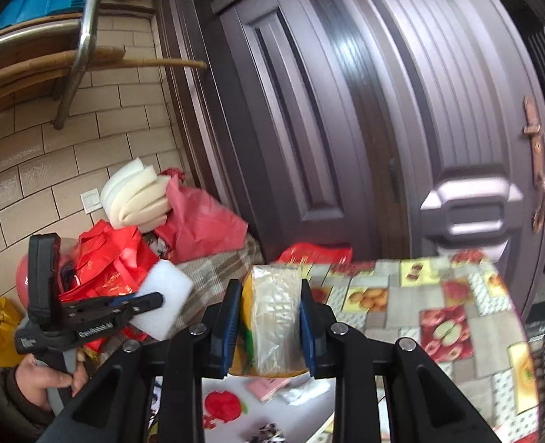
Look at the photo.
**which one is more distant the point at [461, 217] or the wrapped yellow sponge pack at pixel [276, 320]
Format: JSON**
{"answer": "point at [461, 217]"}

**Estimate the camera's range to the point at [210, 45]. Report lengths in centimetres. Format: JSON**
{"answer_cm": 79.7}

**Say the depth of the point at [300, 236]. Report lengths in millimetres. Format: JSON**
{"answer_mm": 1105}

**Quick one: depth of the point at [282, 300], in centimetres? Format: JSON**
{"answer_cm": 9.7}

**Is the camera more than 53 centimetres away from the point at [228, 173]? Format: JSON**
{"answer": true}

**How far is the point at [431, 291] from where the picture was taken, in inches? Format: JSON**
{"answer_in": 18.5}

